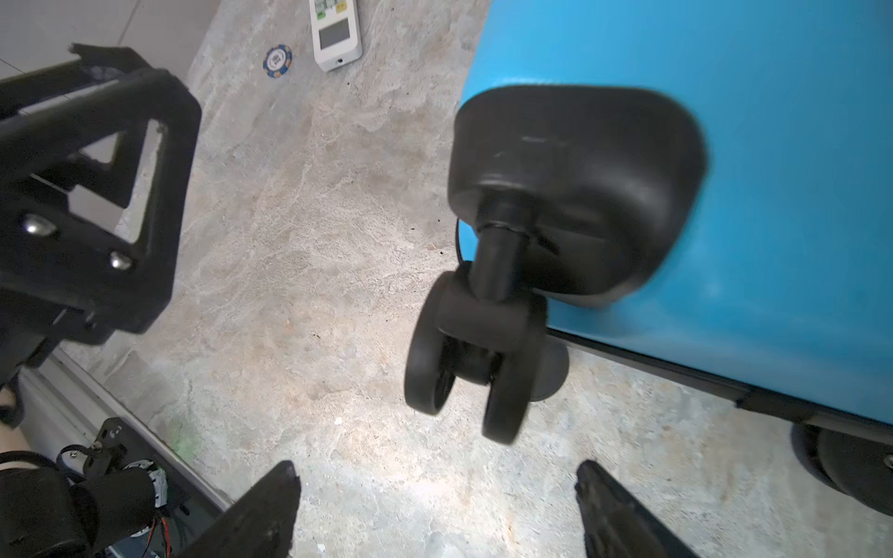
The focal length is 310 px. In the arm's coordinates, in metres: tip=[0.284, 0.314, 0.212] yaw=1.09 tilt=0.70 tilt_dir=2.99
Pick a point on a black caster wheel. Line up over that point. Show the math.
Black caster wheel: at (429, 378)
Spot straight below the gripper: (486, 401)
Error right in the image ≈ -0.002 m
Error up in the image ≈ 0.027 m
Image right, in the arm's axes = (cos(yaw), sin(yaw)) = (cos(1.09), sin(1.09)) = (0.462, 0.887)
Image up, in the arm's axes = (-sin(yaw), cos(yaw)) = (-0.887, 0.462)
Move = error right × image right + error up × image up = -0.002 × (0.462, 0.887) + 0.027 × (-0.887, 0.462) = (-0.025, 0.011) m
New position = tip + move = (0.284, 0.314) + (-0.025, 0.011) = (0.259, 0.325) m
Distance to move = √((-0.025)² + 0.011²) = 0.027 m
Lined up already (within 0.02 m)? 0.027 ≥ 0.02, so no
